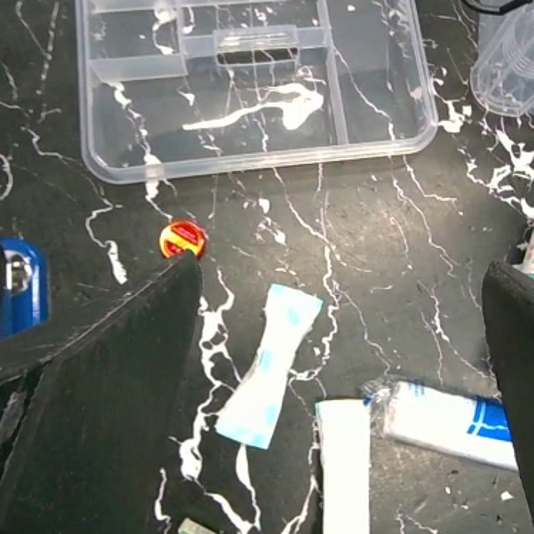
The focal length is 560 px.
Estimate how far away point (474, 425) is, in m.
0.29
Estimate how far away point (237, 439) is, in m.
0.30
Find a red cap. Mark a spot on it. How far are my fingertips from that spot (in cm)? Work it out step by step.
Where the fingertips would meet: at (337, 273), depth ≈ 14.9 cm
Red cap: at (181, 235), depth ≈ 32.0 cm
Forward = object depth - fingertip depth = 32.0 - 14.9 = 17.1 cm
Right of the fingertips ≈ -9.1 cm
Down from the fingertips ≈ 0.0 cm
Straight-line distance = √(forward² + right² + down²) = √(17.1² + (-9.1)² + 0.0²) = 19.4 cm
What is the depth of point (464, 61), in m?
0.38
